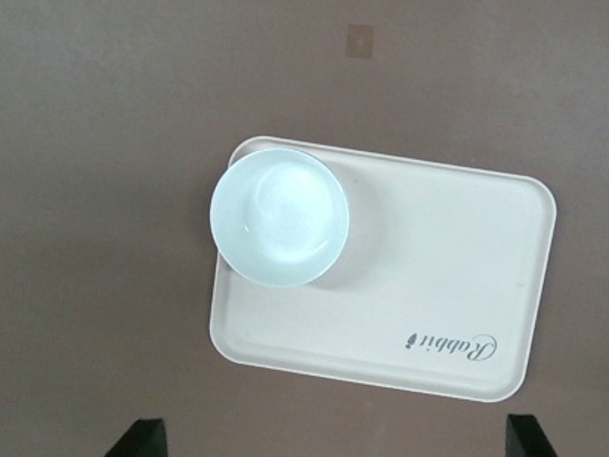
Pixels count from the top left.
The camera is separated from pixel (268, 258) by 53.3 cm.
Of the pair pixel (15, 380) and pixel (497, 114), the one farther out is pixel (15, 380).
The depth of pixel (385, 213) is 53.2 cm.
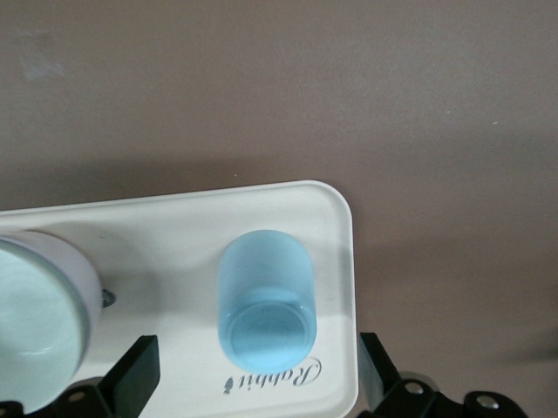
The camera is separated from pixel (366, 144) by 25.1 cm.
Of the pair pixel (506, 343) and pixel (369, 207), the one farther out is pixel (506, 343).
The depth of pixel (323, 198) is 25.6 cm.
